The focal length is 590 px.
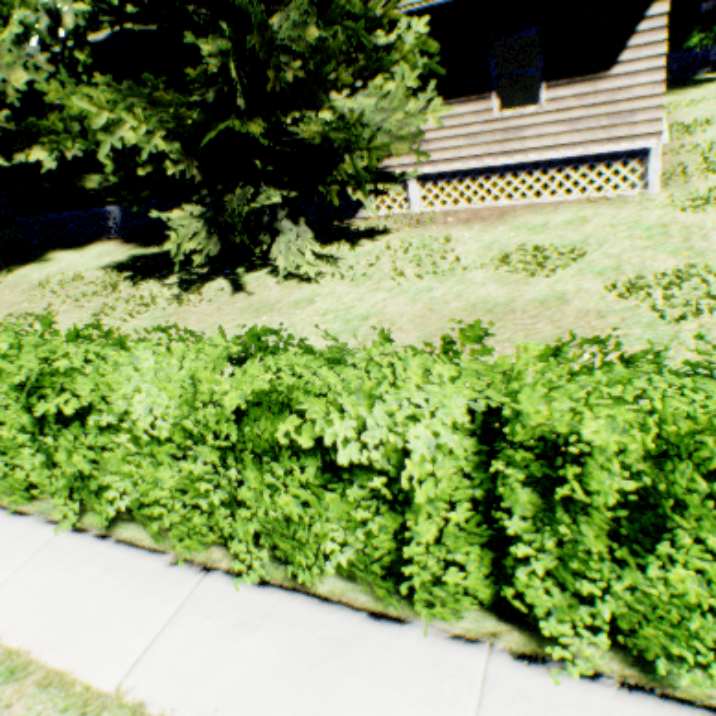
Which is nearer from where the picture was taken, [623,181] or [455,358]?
[455,358]

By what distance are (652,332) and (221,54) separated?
7534 millimetres

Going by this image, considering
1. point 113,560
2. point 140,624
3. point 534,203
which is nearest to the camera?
point 140,624

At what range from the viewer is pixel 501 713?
11.7ft

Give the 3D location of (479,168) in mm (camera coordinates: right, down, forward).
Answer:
(2701, -4381, 13858)

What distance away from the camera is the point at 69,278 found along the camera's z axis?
14.8 metres

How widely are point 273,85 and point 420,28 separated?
3865mm

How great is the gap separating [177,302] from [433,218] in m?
6.35

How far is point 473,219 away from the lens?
13.4 m

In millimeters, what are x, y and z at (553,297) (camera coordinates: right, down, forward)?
(2745, -899, 8931)

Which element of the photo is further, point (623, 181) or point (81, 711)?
point (623, 181)

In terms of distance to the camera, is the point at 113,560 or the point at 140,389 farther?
the point at 113,560

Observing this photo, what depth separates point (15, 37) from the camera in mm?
13137

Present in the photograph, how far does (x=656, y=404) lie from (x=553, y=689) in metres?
1.80

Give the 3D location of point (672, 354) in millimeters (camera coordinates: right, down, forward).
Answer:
(3409, -62, 7044)

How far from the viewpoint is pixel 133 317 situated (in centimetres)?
1106

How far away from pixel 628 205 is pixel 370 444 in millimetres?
11008

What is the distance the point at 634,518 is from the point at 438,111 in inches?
344

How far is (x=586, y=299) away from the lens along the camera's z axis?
28.6 feet

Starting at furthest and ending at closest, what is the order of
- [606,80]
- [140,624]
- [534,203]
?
[534,203] > [606,80] > [140,624]

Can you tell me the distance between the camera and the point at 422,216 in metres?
14.5

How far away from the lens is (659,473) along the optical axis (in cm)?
310

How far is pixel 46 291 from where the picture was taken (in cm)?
1403
